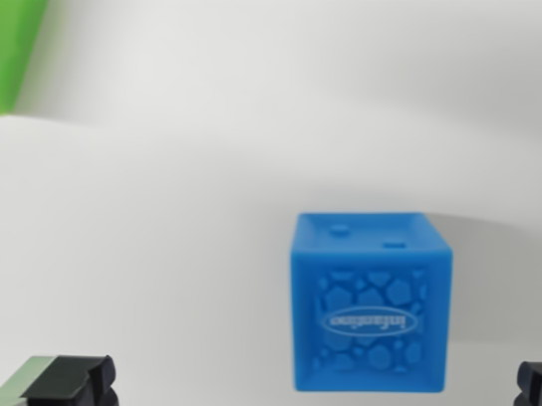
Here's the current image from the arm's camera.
**Looking at the blue cube near x=373, y=273, how wide is it?
[A] 2.5 cm
[B] 5.3 cm**
[B] 5.3 cm

**What's the depth of the blue cube near x=373, y=273 in this frame?
[A] 17.0 cm
[B] 26.5 cm
[C] 41.3 cm**
[A] 17.0 cm

